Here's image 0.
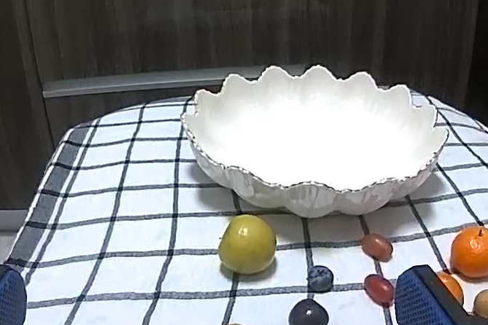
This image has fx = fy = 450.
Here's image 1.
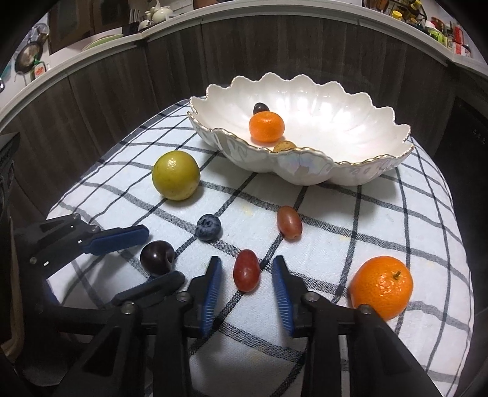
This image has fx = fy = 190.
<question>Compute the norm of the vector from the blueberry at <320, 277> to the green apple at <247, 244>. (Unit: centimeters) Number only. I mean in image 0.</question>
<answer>6.4</answer>
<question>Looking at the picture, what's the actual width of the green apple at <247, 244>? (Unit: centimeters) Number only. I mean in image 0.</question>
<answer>4.6</answer>
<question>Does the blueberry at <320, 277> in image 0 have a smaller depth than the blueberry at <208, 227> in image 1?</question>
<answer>nope</answer>
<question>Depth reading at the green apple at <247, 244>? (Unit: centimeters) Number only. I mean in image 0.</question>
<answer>33.9</answer>
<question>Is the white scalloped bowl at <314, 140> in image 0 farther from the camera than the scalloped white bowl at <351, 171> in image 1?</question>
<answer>yep</answer>
